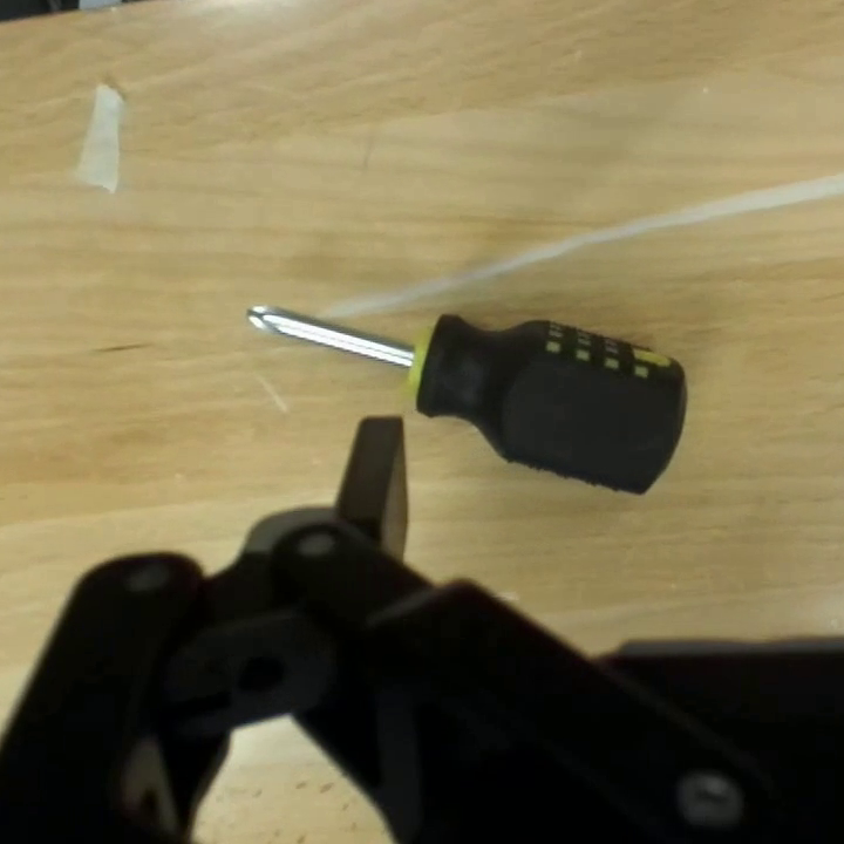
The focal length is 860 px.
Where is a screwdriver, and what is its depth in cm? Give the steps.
Location: (570, 396)
Opposite edges: (247, 313), (680, 432)
Size in pixels = sqrt((680 - 247)**2 + (432 - 313)**2) = 449 px
Physical size ~ 9.9 cm
Depth = focal length * physical size / size in pixels = 860 * 9.9 / 449 = 19.0 cm
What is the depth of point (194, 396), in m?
0.212
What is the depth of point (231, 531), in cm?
22.4
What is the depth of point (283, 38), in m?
0.184
